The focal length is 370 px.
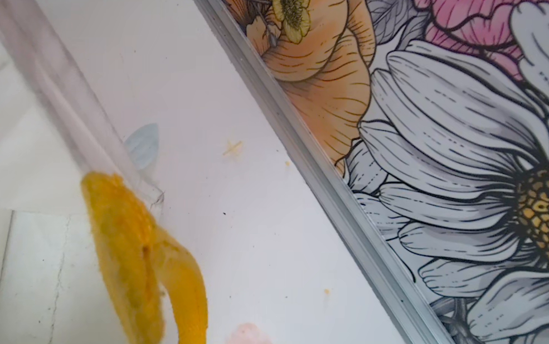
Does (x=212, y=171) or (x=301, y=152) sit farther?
(x=301, y=152)

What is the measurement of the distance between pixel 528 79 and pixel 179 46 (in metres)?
0.298

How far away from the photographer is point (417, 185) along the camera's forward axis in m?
0.385

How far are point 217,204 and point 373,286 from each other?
15.7 cm

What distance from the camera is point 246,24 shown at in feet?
1.677

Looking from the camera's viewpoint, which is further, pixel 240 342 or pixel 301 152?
pixel 301 152

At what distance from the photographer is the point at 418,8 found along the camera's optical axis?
1.056 ft

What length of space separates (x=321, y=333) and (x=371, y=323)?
46 mm

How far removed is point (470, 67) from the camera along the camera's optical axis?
0.311 m

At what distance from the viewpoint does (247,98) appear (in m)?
0.411

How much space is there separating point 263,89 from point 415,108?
0.184 meters

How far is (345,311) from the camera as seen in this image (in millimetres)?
352

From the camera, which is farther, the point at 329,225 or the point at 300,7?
the point at 300,7

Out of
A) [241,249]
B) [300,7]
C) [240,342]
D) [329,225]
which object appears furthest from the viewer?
[300,7]

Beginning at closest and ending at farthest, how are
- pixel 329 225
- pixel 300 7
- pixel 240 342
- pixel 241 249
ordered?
1. pixel 240 342
2. pixel 241 249
3. pixel 329 225
4. pixel 300 7

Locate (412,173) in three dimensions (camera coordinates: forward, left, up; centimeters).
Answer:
(38.4, -11.5, -0.4)

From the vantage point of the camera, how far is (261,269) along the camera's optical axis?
1.127 ft

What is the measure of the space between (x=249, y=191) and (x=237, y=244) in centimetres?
5.1

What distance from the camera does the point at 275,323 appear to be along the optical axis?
329 millimetres

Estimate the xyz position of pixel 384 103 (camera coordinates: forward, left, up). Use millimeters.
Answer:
(378, -90, 54)

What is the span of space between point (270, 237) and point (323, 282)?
59 mm

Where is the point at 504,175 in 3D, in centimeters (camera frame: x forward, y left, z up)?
(32.1, -15.3, -0.5)

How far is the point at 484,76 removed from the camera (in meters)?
0.306
